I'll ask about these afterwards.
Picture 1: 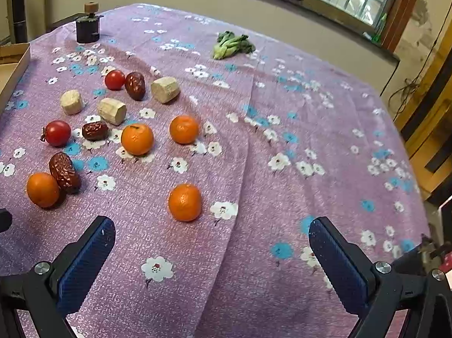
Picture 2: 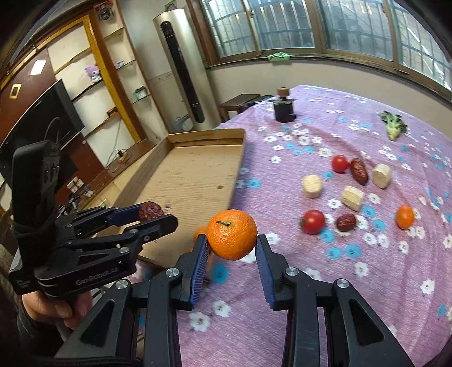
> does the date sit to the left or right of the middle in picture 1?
left
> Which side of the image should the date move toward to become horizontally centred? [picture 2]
left
